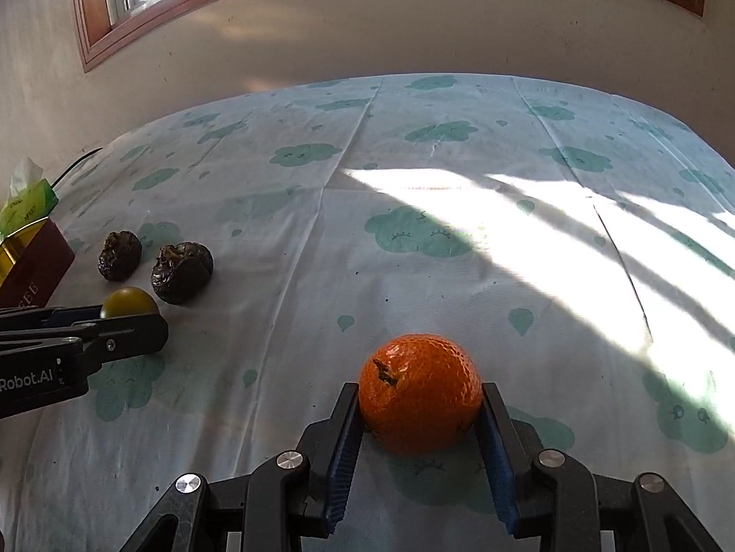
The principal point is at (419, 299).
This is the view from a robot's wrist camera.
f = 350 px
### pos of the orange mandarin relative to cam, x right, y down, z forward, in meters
(0.001, 0.025, 0.096)

